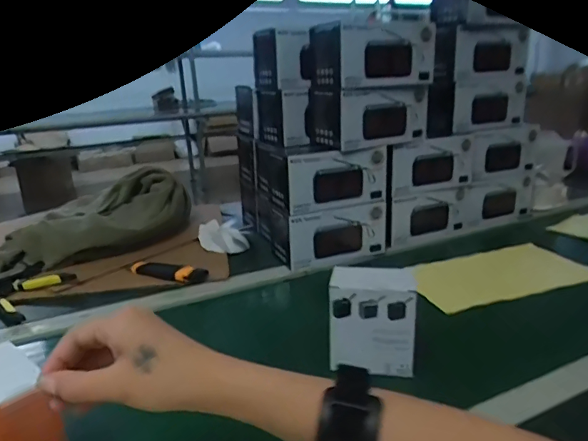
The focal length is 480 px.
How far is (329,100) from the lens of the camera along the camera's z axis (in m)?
0.836

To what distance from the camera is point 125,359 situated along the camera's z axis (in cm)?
30.9

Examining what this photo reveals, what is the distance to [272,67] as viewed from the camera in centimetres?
87.4

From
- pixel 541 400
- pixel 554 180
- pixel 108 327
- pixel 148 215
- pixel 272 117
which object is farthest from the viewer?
pixel 554 180

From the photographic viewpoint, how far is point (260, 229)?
104.8cm

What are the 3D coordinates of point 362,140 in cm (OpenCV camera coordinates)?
(12.0, -14.0, 84.6)

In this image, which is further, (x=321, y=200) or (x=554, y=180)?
(x=554, y=180)

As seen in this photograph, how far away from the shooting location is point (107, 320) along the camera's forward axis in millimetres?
316

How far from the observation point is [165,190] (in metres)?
1.000

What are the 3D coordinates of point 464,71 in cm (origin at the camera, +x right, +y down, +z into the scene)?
(34.0, -29.8, 96.0)

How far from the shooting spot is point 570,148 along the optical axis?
147.6cm

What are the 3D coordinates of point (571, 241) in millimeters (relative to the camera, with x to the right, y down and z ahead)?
(611, 46, 1057)

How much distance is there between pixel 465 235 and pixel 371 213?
0.284m

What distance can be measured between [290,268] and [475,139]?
1.530 feet

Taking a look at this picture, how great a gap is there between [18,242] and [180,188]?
0.325 m

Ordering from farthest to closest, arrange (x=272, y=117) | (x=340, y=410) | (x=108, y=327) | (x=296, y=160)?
(x=272, y=117) → (x=296, y=160) → (x=108, y=327) → (x=340, y=410)

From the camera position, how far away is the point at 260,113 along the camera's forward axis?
0.956 m

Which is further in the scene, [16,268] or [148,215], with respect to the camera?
[148,215]

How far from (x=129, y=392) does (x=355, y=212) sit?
0.634m

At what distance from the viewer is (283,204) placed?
2.792 feet

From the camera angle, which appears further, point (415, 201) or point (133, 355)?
point (415, 201)

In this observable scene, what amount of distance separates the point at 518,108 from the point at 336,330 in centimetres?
74.1

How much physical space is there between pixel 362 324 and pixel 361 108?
1.373 feet
